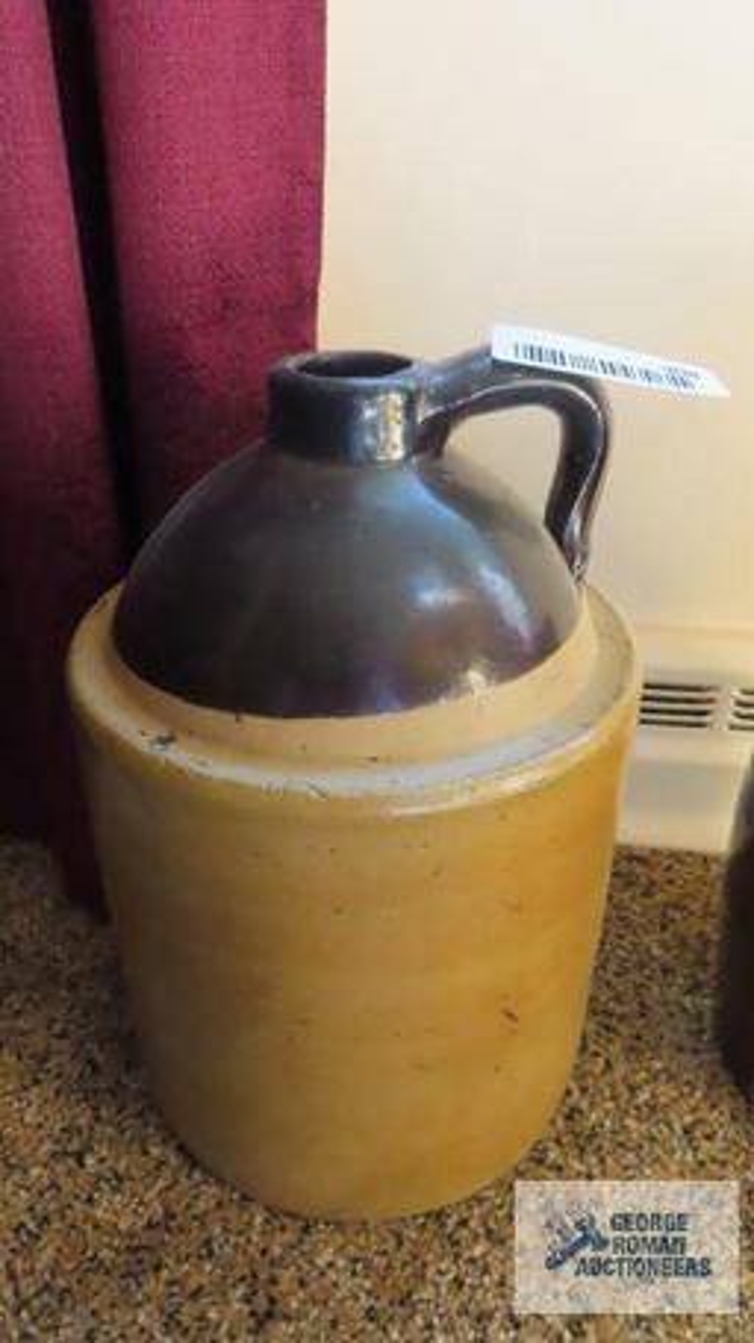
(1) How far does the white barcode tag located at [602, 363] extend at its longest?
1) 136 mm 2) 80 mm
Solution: 2) 80 mm
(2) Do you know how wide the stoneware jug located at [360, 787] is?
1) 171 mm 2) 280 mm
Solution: 1) 171 mm
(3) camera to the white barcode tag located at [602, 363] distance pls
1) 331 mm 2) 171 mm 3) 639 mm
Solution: 3) 639 mm
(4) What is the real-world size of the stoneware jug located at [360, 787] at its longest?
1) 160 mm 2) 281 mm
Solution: 2) 281 mm
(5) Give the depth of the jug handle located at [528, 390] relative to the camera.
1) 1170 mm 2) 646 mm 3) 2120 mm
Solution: 2) 646 mm
